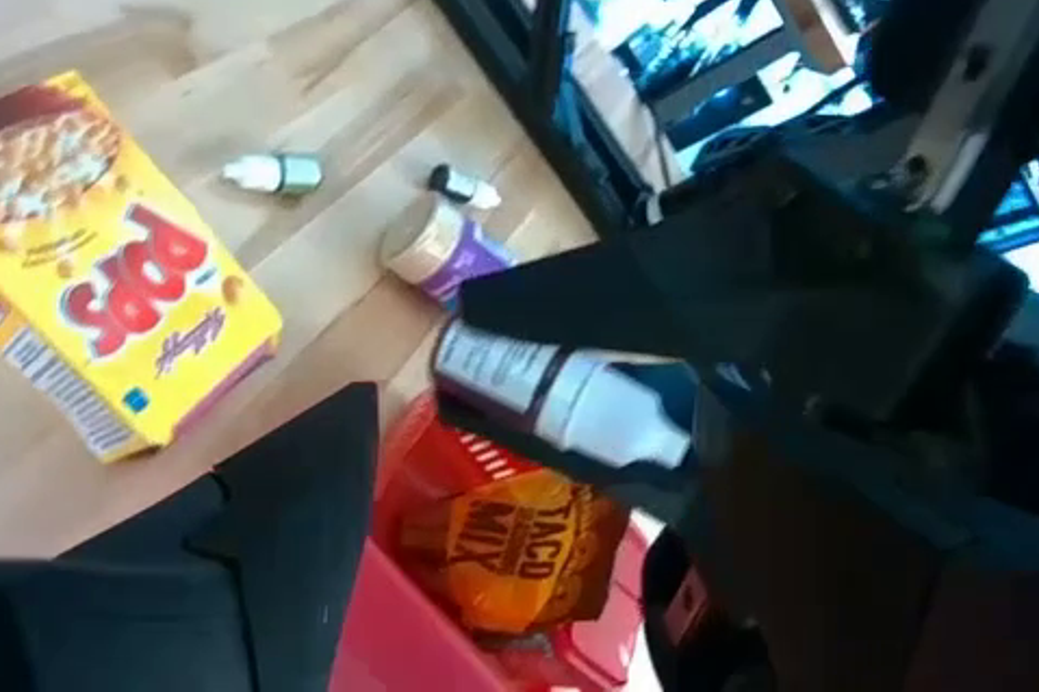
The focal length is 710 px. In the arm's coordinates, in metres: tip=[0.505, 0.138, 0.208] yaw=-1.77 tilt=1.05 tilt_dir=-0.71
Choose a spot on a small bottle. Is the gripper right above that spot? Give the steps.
Small bottle: at (545, 387)
Going straight down, the gripper lands at: (128, 564)
Error right in the image ≈ 0.009 m
Error up in the image ≈ 0.010 m
Image right, in the arm's axes = (cos(yaw), sin(yaw)) = (cos(-1.77), sin(-1.77)) = (-0.198, -0.980)
Image up, in the arm's axes = (-sin(yaw), cos(yaw)) = (0.980, -0.198)
Move = error right * image right + error up * image up = 0.009 * (-0.198, -0.980) + 0.010 * (0.980, -0.198) = (0.008, -0.011) m
Goal = tip + move = (0.505, 0.138) + (0.008, -0.011) = (0.513, 0.127) m
Length of the move = sqrt(0.008^2 + (-0.011)^2) = 0.014 m
Lined up (within 0.02 m)? 0.014 < 0.02, so yes
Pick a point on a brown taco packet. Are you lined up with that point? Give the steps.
Brown taco packet: at (506, 549)
Going straight down, the gripper lands at: (128, 564)
Error right in the image ≈ 0.132 m
Error up in the image ≈ 0.012 m
Image right, in the arm's axes = (cos(yaw), sin(yaw)) = (cos(-1.77), sin(-1.77)) = (-0.198, -0.980)
Image up, in the arm's axes = (-sin(yaw), cos(yaw)) = (0.980, -0.198)
Move = error right * image right + error up * image up = 0.132 * (-0.198, -0.980) + 0.012 * (0.980, -0.198) = (-0.014, -0.132) m
Goal = tip + move = (0.505, 0.138) + (-0.014, -0.132) = (0.491, 0.006) m
Length of the move = sqrt((-0.014)^2 + (-0.132)^2) = 0.133 m
Lined up (within 0.02 m)? 0.133 >= 0.02, so no
